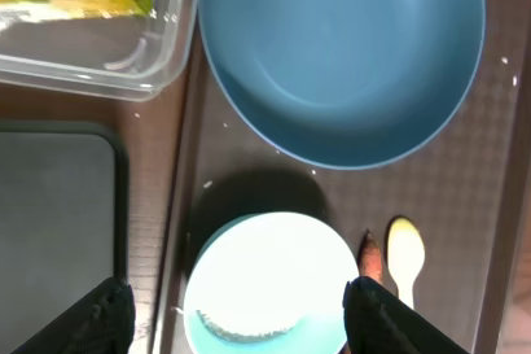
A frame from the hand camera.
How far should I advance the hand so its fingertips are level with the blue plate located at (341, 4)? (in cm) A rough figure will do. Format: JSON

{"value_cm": 26}

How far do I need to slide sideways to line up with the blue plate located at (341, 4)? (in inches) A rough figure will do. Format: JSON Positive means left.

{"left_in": -3}

